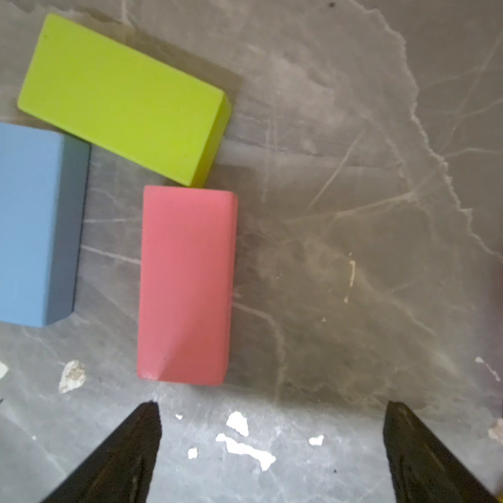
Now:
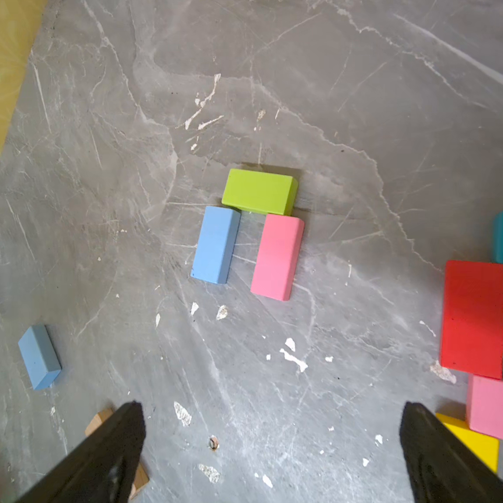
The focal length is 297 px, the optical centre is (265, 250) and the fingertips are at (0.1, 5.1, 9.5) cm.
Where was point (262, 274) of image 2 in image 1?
[155, 311]
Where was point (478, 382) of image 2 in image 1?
out of view
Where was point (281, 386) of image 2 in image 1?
[226, 501]
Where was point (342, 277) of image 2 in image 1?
[337, 286]
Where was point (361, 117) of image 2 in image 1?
out of view
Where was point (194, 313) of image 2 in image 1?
[0, 384]
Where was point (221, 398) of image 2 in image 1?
out of view
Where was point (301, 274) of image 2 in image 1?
[252, 283]
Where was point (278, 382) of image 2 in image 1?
[218, 496]
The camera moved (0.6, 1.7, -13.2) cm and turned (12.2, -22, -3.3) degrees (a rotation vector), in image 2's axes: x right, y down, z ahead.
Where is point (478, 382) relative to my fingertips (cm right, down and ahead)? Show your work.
Match in image 1: out of view, so can't triangulate
Estimated depth ≈ 16.6 cm
Right of the camera ≈ 11.9 cm
Down from the camera ≈ 6.9 cm
From the fingertips = (right, down, depth) - fingertips = (11.9, 6.9, 16.6) - (0.1, 5.1, 9.5) = (11.8, 1.8, 7.1) cm
Would the fingertips close on that exact spot? no
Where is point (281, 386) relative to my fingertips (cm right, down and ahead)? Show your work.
Match in image 1: (226, 501)
Lens distortion: small
Without the rotation = (226, 501) rotated by (-12.2, 22, 3.3) degrees = (326, 641)
Shift in y = 641 - 386 = 255 px
Pixels from centre = 641 - 250 = 391 px
Depth = (focal length · move down - pixels from centre · move ahead) / shift = (297 · 1.7 - 391 · (-13.2)) / 255 = (504.9 - (-5161.2)) / 255 = 5666.1 / 255 = 22.2 cm
Right of the camera ≈ 1.2 cm
Down from the camera ≈ 9.5 cm
From the fingertips = (right, down, depth) - fingertips = (1.2, 9.5, 22.2) - (0.1, 5.1, 9.5) = (1.1, 4.4, 12.7) cm
Would the fingertips close on that exact spot? no
